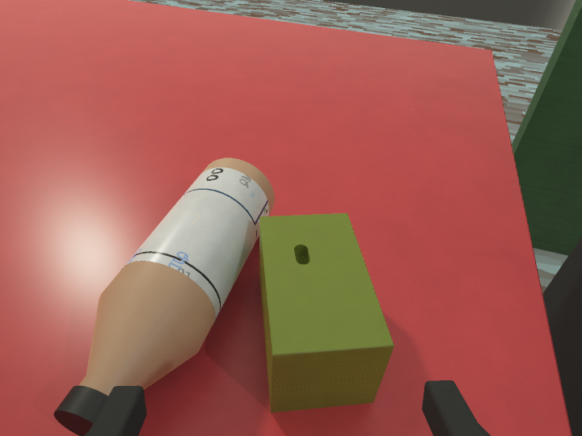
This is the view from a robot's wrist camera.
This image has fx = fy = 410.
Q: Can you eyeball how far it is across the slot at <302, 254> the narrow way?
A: 9 millimeters
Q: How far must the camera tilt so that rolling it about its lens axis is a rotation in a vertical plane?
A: 40 deg
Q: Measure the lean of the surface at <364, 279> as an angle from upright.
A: 90 deg
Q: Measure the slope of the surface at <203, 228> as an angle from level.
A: 18 deg
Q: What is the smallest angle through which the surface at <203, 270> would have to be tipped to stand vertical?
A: 47 deg
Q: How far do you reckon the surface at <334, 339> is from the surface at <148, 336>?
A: 98 millimeters
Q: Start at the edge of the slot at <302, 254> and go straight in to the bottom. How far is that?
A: 9 millimeters
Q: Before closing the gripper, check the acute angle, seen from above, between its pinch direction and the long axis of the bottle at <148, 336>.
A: 73 deg
